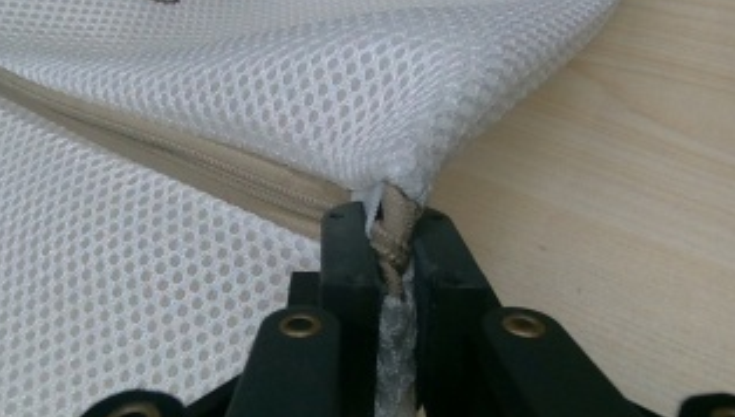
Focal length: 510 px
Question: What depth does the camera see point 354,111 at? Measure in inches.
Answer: around 5.1 in

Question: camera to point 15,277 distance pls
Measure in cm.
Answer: around 13.8 cm

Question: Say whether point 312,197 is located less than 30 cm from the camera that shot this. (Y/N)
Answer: Y

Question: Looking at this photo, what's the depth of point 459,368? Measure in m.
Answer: around 0.076 m

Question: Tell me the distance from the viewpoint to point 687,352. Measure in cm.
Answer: around 15.9 cm

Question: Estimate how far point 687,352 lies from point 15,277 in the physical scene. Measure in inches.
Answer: around 7.9 in

